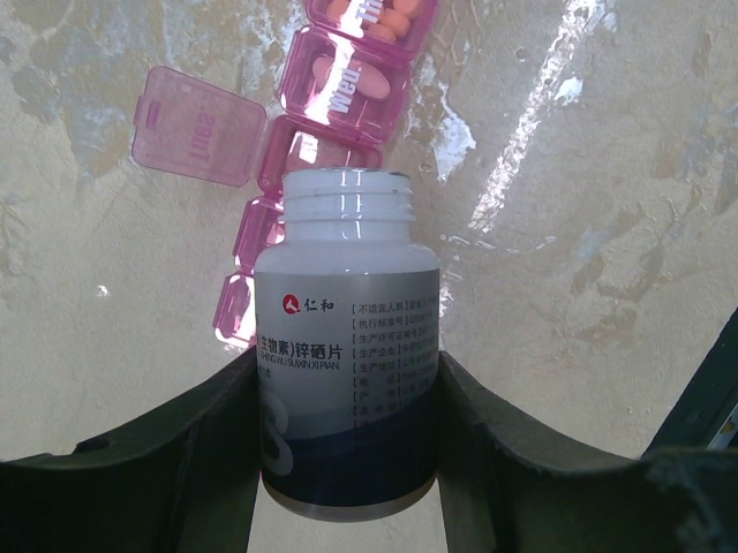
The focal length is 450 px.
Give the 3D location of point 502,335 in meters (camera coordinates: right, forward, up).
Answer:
(0.054, 0.191, -0.024)

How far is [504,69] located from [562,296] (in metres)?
0.092

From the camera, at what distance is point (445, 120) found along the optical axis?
0.169 meters

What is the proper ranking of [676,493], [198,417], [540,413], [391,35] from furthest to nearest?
[540,413] > [391,35] > [198,417] > [676,493]

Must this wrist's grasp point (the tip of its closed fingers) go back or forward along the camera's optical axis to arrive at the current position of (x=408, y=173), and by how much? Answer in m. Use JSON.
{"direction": "forward", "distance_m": 0.026}

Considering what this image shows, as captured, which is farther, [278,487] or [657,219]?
[657,219]

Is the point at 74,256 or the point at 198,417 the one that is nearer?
the point at 198,417

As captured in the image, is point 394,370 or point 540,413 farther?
point 540,413

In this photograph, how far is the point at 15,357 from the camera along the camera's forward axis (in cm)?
19.2

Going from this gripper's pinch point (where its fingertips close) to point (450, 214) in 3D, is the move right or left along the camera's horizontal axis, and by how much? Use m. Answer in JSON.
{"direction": "right", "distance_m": 0.037}

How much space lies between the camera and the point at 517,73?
165 mm

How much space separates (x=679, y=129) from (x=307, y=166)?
14.3 centimetres

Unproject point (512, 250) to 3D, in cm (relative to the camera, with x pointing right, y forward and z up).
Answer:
(5.5, 18.2, 1.2)

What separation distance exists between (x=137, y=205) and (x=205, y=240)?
2.9 centimetres

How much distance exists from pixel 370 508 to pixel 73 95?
0.580 feet

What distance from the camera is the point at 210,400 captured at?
0.096 metres

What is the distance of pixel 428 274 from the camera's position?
11.4cm

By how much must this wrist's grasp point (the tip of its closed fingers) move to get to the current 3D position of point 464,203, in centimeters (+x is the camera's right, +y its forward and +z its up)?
(4.3, 2.9, 5.5)

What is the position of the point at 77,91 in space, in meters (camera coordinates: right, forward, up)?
(-0.111, 0.165, 0.070)

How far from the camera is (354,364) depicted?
105 mm

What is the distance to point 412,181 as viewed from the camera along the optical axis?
0.175 meters

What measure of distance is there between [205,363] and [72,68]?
124mm

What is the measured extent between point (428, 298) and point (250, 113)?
0.276ft

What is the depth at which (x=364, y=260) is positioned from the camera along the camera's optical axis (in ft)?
0.343

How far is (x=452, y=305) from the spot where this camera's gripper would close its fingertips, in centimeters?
5.8

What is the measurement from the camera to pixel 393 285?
0.347 ft

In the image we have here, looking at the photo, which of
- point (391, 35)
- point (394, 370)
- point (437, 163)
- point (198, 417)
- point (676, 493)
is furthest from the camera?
point (437, 163)
